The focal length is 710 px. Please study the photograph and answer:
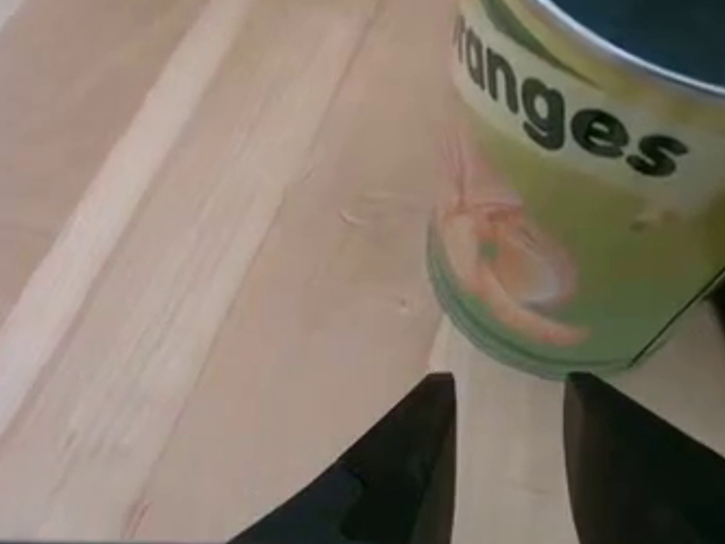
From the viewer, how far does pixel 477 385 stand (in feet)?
0.520

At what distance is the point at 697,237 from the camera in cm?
10.0

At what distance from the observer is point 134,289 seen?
170 millimetres

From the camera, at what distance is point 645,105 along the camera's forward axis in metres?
0.080

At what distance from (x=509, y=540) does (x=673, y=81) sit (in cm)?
10.3

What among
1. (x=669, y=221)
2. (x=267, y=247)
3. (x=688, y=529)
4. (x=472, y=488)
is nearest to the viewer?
(x=688, y=529)

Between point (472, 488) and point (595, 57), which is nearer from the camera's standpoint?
point (595, 57)

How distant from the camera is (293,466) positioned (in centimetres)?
15.2

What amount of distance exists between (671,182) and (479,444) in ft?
0.267

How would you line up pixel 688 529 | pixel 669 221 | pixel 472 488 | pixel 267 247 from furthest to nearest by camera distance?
1. pixel 267 247
2. pixel 472 488
3. pixel 669 221
4. pixel 688 529

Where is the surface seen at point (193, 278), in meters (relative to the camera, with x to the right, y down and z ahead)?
(-0.039, 0.002, 0.171)

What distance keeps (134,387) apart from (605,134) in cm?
11.6

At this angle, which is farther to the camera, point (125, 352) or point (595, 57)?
point (125, 352)

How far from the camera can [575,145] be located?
0.092 meters

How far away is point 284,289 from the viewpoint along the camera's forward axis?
170 mm

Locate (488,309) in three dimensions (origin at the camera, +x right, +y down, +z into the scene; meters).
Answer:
(0.026, 0.008, 0.142)

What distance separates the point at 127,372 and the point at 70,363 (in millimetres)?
13

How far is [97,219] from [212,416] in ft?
0.191

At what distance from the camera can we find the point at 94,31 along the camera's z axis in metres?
0.204

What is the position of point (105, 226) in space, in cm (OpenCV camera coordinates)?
(-6.1, -1.1, 17.7)

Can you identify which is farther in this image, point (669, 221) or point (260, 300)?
point (260, 300)

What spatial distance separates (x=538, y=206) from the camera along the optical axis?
107mm

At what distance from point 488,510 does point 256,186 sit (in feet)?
0.314
